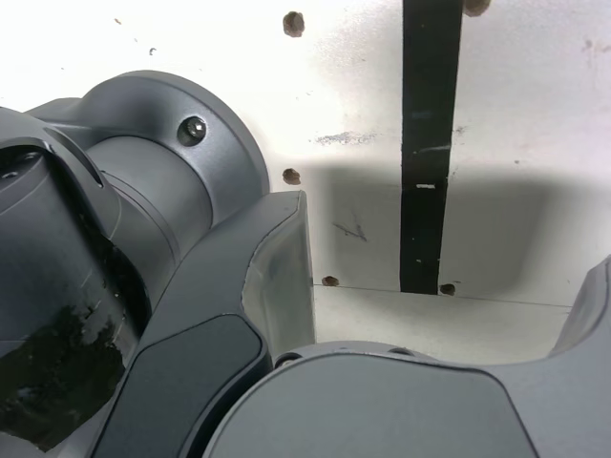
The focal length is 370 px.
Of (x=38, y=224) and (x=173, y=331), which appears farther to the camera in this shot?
(x=38, y=224)

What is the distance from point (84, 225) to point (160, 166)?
0.049 meters

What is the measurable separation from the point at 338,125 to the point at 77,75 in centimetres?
12.8

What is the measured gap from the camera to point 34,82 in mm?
185

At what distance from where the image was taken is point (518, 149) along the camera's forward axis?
0.487 feet

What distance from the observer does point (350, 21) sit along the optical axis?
0.446ft

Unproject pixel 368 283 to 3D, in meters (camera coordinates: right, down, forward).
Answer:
(0.037, 0.031, 0.212)

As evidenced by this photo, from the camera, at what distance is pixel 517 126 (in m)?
0.143

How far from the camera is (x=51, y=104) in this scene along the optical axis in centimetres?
18.3

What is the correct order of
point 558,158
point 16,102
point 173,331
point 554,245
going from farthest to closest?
point 16,102 → point 554,245 → point 558,158 → point 173,331

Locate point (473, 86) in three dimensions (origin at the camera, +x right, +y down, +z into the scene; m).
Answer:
(0.064, -0.054, 0.139)

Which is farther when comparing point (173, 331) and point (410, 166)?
point (410, 166)

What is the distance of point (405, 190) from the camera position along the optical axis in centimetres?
17.1

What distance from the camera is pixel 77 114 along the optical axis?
16.9cm

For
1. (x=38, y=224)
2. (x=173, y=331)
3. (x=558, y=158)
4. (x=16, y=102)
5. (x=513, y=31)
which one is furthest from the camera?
(x=16, y=102)

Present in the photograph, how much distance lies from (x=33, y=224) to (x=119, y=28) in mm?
103

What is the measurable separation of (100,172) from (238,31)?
0.249 ft

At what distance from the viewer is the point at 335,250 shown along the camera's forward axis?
0.203 m

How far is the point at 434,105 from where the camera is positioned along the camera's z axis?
0.146 meters

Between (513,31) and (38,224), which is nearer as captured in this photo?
(38,224)

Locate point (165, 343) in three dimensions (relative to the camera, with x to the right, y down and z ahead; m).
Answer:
(-0.026, 0.022, 0.071)

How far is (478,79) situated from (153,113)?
0.434ft

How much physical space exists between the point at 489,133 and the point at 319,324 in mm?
153
